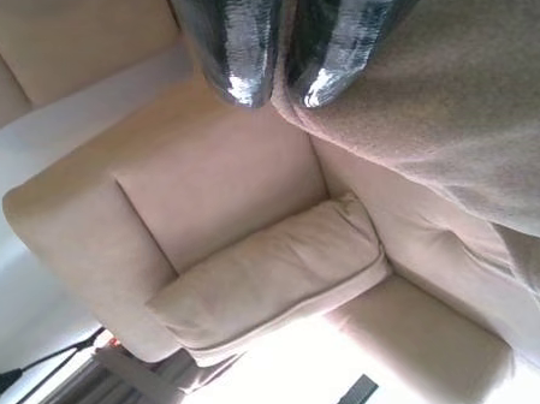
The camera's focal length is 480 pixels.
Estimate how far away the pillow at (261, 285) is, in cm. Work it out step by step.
Real span ≈ 46.6 cm
Edges: (168, 329), (374, 232)
Span in the image = √((374 - 168)² + (329 - 232)²) = 228 px
Distance from the camera = focal length · real span / span in the image = 480 · 46.6 / 228 = 98.1 cm
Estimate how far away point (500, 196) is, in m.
0.110
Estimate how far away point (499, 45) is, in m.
0.090
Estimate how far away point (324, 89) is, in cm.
8.9
